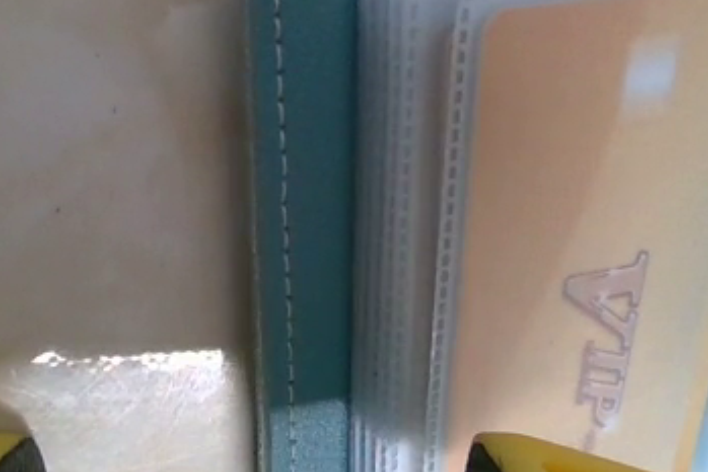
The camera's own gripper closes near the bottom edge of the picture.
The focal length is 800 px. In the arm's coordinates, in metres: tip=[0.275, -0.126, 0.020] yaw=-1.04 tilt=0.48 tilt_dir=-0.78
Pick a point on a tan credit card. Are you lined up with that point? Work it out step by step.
Tan credit card: pixel (625, 108)
Where the gripper would land: (212, 422)
Gap right in the picture ≈ 0.047 m
Gap up in the picture ≈ 0.040 m
Picture right, in the arm's axes = (cos(yaw), sin(yaw)) = (cos(-1.04), sin(-1.04)) = (0.506, -0.862)
Picture up, in the arm's axes = (-sin(yaw), cos(yaw)) = (0.862, 0.506)
Move = gap right * picture right + gap up * picture up = 0.047 * (0.506, -0.862) + 0.040 * (0.862, 0.506) = (0.058, -0.020) m
New position = tip + move = (0.275, -0.126) + (0.058, -0.020) = (0.333, -0.146) m
Length of the move = sqrt(0.058^2 + (-0.020)^2) = 0.061 m
Lined up (within 0.02 m)? 0.061 >= 0.02, so no
